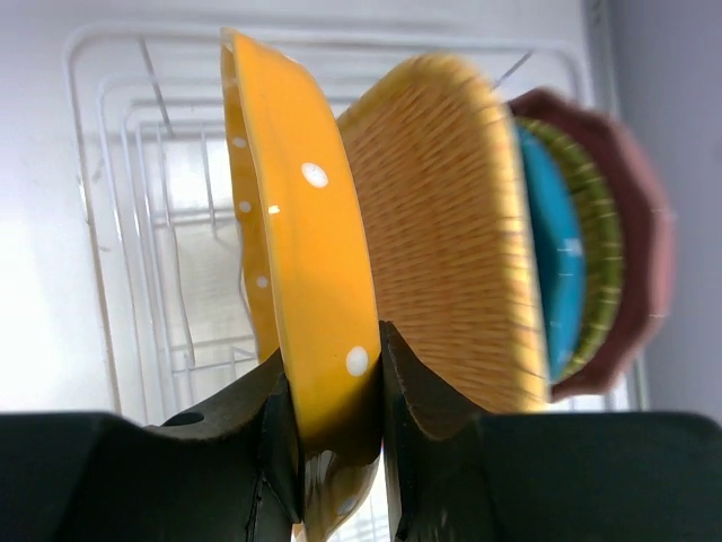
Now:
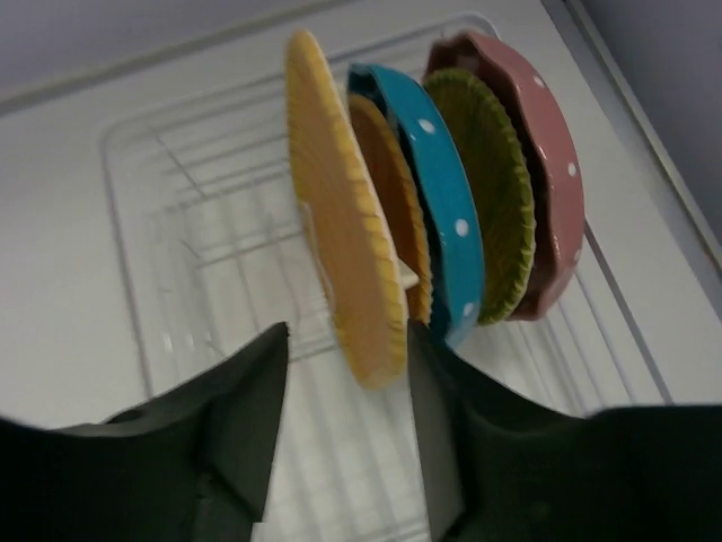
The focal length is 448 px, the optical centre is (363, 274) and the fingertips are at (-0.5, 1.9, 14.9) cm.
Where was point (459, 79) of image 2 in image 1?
[569, 155]
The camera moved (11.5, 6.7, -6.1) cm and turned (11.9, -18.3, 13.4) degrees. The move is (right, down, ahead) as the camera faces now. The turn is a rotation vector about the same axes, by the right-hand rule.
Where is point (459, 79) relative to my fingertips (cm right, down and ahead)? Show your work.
Match in image 1: (569, 155)
Lens distortion: small
With the camera's turn undone = (569, 155) rotated by (-11.9, 18.3, -13.4) degrees = (730, 166)
Parallax in x = 730 − 459 = 271 px
Pixels from centre = 730 − 363 = 367 px
Depth = (focal length × move right − pixels from centre × move ahead) ÷ parallax = (448 × 11.5 − 367 × (-6.1)) ÷ 271 = (5152 − (-2238.7)) ÷ 271 = 7390.7 ÷ 271 = 27.3 cm
Right of the camera = (x − centre x) × depth ÷ focal length = (459 − 363) × 27.3 ÷ 448 = 5.9 cm
Down from the camera = (y − centre y) × depth ÷ focal length = (79 − 274) × 27.3 ÷ 448 = -11.9 cm
Offset = (right, down, depth) − fingertips = (5.9, -11.9, 27.3) − (-0.5, 1.9, 14.9) = (6.4, -13.8, 12.4) cm
Between the fingers? no
